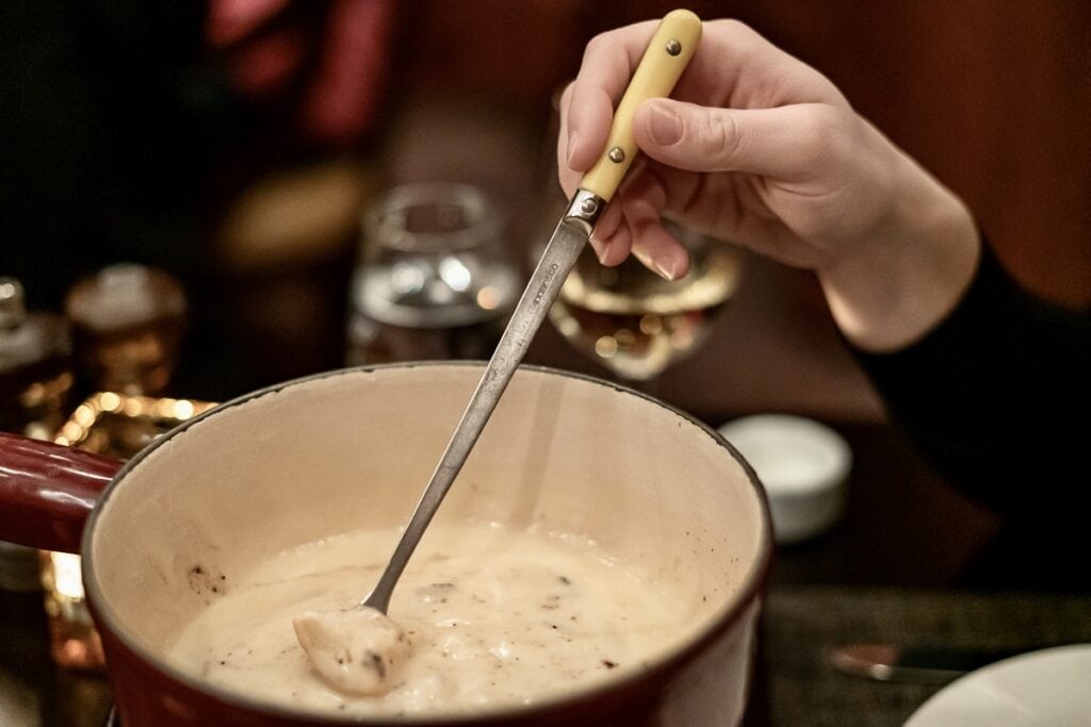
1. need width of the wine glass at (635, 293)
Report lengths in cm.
7cm.
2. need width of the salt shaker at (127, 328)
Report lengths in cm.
5cm.
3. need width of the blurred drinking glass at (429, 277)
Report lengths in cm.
7cm.
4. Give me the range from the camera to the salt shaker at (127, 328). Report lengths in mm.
626mm.
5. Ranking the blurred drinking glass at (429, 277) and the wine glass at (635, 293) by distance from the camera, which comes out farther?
The blurred drinking glass.
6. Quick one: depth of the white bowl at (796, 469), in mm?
701mm.
